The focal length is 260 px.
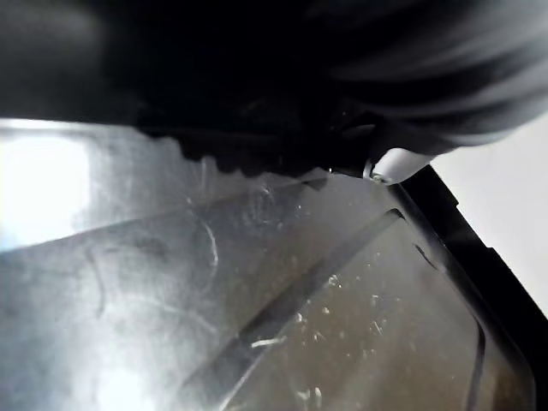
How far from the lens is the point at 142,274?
0.056 meters

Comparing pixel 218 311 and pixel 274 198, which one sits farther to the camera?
pixel 274 198

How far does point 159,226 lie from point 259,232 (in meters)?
0.032

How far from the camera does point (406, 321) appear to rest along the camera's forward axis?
12.5 centimetres

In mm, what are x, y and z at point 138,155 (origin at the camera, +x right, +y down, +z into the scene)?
(-36, -15, 66)

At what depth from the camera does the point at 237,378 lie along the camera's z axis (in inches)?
2.48

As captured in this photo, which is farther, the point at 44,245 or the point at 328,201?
the point at 328,201

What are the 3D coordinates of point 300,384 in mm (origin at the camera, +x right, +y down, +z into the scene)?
(5, 49, 73)

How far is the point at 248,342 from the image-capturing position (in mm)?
67

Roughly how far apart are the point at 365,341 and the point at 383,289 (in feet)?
0.099

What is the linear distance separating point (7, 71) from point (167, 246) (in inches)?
1.66

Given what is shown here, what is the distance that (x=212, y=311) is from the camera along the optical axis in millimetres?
64

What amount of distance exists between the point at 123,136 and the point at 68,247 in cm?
2.9

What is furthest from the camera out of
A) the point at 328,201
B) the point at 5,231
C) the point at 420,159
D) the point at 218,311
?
the point at 328,201

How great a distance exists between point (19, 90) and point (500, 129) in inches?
3.95

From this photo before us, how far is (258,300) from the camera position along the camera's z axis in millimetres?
74

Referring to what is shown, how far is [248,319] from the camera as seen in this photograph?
7.0 centimetres

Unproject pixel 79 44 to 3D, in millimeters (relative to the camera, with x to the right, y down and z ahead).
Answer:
(-39, -33, 50)

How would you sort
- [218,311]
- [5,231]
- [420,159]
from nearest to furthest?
[5,231]
[218,311]
[420,159]

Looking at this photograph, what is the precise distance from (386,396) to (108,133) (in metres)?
0.140

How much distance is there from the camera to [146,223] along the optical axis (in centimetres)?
6.1

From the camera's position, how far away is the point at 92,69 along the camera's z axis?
0.054 m
